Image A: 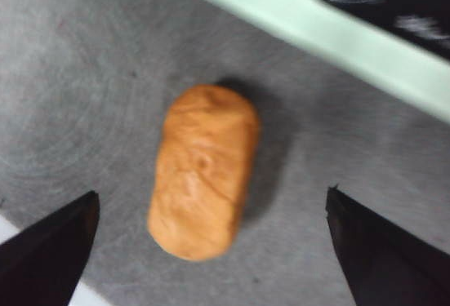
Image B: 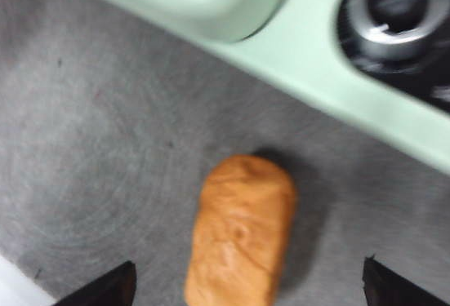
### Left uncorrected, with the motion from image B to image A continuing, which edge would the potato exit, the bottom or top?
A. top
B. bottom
A

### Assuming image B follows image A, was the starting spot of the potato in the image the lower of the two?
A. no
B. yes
A

